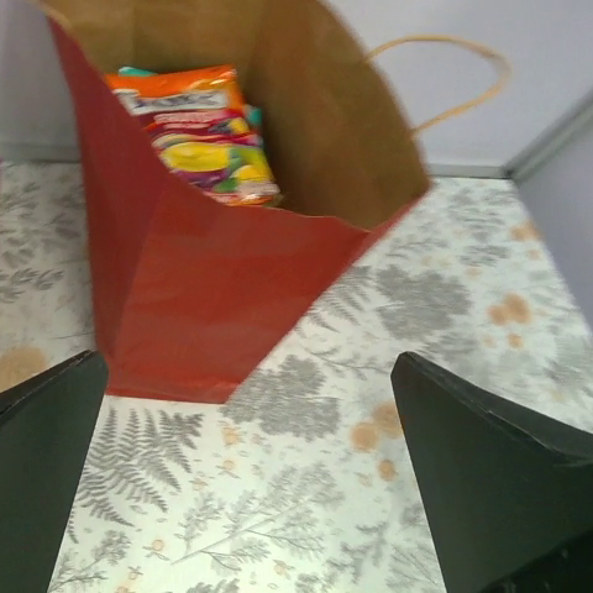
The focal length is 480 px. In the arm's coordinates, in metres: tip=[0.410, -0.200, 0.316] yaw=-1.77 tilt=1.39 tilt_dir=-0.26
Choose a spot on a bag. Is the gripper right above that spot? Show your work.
Bag: at (203, 283)
Going straight down, the gripper lands at: (133, 492)
Gap right in the picture ≈ 0.007 m
Gap up in the picture ≈ 0.092 m
Picture right, in the arm's axes = (cos(yaw), sin(yaw)) = (cos(-1.77), sin(-1.77)) = (-0.198, -0.980)
Picture up, in the arm's axes = (-sin(yaw), cos(yaw)) = (0.980, -0.198)
Move = gap right * picture right + gap up * picture up = 0.007 * (-0.198, -0.980) + 0.092 * (0.980, -0.198) = (0.089, -0.025) m
New position = tip + move = (0.410, -0.200) + (0.089, -0.025) = (0.499, -0.225) m
Length of the move = sqrt(0.089^2 + (-0.025)^2) = 0.092 m
Lined up (within 0.02 m)? 0.092 >= 0.02, so no
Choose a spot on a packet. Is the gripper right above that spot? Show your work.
Packet: at (192, 111)
Going straight down, the gripper lands at: (133, 492)
Gap right in the picture ≈ -0.004 m
Gap up in the picture ≈ 0.290 m
Picture right, in the arm's axes = (cos(yaw), sin(yaw)) = (cos(-1.77), sin(-1.77)) = (-0.198, -0.980)
Picture up, in the arm's axes = (-sin(yaw), cos(yaw)) = (0.980, -0.198)
Move = gap right * picture right + gap up * picture up = -0.004 * (-0.198, -0.980) + 0.290 * (0.980, -0.198) = (0.285, -0.053) m
New position = tip + move = (0.410, -0.200) + (0.285, -0.053) = (0.695, -0.253) m
Length of the move = sqrt(0.285^2 + (-0.053)^2) = 0.290 m
Lined up (within 0.02 m)? 0.290 >= 0.02, so no
